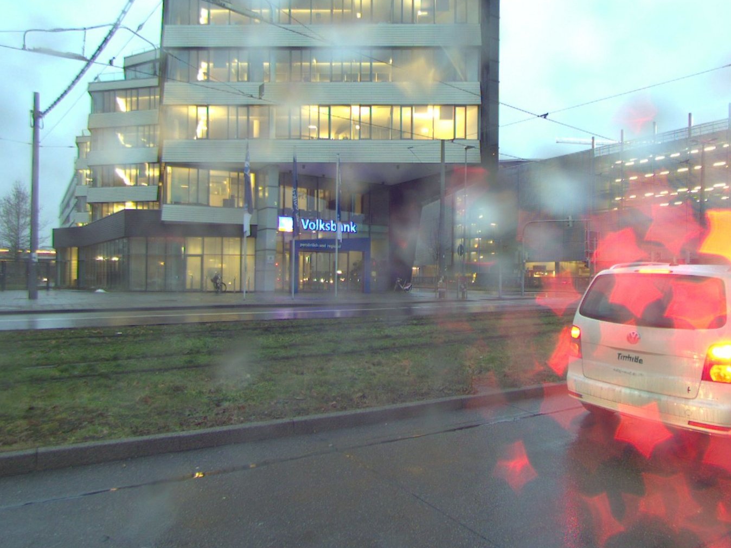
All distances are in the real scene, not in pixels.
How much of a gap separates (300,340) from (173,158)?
28411 mm

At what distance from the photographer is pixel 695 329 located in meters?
4.46

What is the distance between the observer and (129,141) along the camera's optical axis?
174 ft

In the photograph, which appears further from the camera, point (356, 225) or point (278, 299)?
point (356, 225)

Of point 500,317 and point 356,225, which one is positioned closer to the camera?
point 500,317

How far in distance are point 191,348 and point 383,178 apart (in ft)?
112

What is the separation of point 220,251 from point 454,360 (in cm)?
3230

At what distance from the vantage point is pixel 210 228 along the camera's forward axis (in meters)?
37.5

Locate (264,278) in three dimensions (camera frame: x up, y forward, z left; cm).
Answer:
(-33, 3592, 679)

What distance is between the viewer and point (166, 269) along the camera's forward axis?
38.0 meters

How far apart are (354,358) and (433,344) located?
2.36 m

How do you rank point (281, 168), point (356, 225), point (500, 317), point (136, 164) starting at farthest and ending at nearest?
point (136, 164)
point (356, 225)
point (281, 168)
point (500, 317)

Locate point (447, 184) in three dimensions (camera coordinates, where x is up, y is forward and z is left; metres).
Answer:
(5.03, 31.10, -4.76)

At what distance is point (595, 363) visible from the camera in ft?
16.5

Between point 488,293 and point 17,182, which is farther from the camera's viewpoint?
point 17,182

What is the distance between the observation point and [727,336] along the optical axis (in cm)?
432

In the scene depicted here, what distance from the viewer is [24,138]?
23.3 m

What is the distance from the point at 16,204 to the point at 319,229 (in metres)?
52.8

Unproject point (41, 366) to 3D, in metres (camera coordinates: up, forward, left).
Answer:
(-1.24, 7.39, 4.51)

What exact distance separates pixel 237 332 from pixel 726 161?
84.5 m

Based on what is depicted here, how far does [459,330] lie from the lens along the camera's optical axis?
12.8m

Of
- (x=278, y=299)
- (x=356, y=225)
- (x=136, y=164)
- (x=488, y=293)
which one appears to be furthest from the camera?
(x=136, y=164)

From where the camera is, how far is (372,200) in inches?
1802
